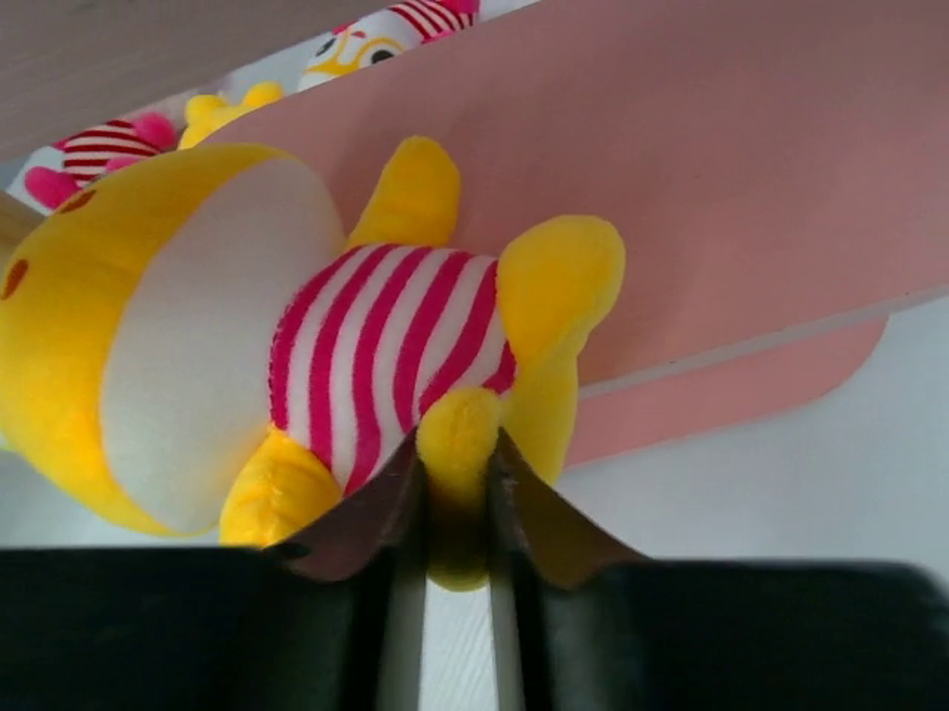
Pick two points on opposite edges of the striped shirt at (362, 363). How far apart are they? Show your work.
Actual size ≈ 7.7 cm
Endpoints: (272, 421), (497, 278)
Size in pixels = √((497 − 272)² + (421 − 278)²) = 267 px
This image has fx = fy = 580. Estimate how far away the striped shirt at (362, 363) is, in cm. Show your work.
Distance = focal length × actual size ÷ size in pixels = 580 × 7.7 ÷ 267 = 16.7 cm
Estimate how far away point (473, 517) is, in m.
0.12
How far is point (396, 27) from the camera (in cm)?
43.4
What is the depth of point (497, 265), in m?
0.17
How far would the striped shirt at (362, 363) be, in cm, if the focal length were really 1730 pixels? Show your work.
Distance = focal length × actual size ÷ size in pixels = 1730 × 7.7 ÷ 267 = 49.9 cm
